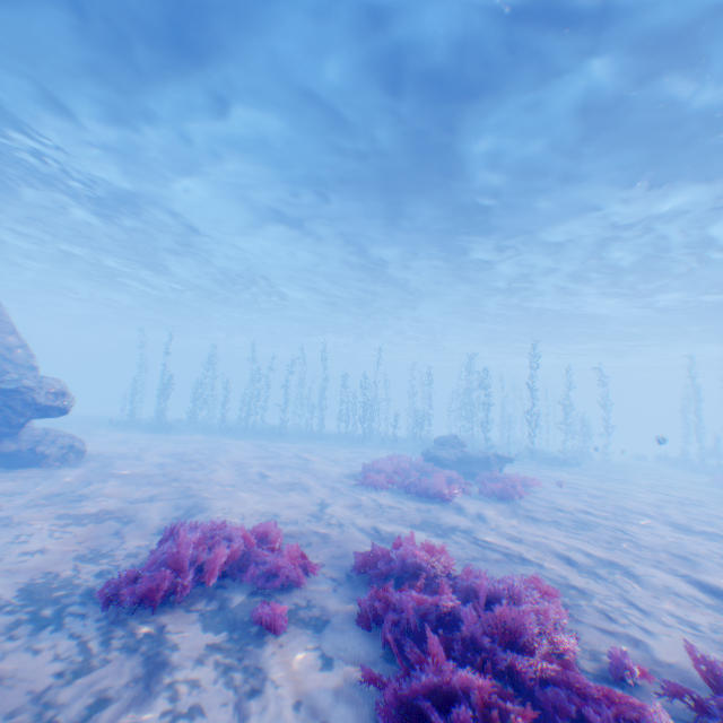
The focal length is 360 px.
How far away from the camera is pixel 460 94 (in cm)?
1140

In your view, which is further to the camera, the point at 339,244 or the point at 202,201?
the point at 339,244

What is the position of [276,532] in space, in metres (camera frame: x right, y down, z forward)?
(-1.53, 3.08, 6.50)

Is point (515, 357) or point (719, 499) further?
point (515, 357)

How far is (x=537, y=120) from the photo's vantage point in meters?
12.2

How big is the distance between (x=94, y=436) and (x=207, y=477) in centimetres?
1273

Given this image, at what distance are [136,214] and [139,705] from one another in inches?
930

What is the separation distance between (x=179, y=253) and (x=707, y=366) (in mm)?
70268

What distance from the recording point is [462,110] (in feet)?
39.3

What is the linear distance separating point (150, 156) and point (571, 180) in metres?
17.8

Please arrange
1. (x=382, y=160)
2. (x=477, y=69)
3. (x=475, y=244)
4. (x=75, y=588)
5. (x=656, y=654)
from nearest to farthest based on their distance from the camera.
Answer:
(x=656, y=654)
(x=75, y=588)
(x=477, y=69)
(x=382, y=160)
(x=475, y=244)

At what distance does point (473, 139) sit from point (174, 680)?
15946 mm

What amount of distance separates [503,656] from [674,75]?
15.0 m

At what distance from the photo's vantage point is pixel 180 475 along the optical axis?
40.1ft

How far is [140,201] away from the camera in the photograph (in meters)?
19.3

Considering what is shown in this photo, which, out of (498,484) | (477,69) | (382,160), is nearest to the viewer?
(477,69)

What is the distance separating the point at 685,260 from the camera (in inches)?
834

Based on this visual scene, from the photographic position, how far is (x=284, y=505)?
9.52 metres

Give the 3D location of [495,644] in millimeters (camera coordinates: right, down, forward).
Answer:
(1288, 2723, 3479)

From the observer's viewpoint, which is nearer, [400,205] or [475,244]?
[400,205]

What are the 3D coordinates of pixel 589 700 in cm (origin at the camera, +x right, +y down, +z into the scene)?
(203, 303, 322)

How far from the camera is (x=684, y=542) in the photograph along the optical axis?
895 centimetres

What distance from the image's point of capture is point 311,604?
489 cm
